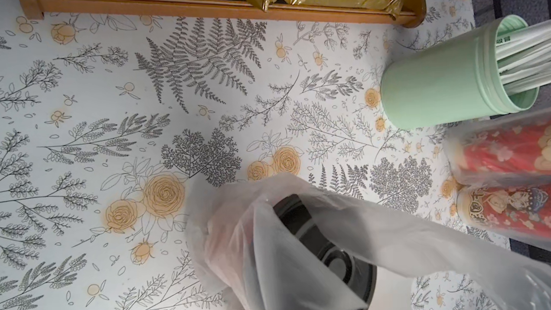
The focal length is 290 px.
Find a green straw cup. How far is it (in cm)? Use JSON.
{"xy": [443, 86], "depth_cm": 36.4}
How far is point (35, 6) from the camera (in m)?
0.23
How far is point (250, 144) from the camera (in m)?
0.34
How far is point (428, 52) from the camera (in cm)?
39.6
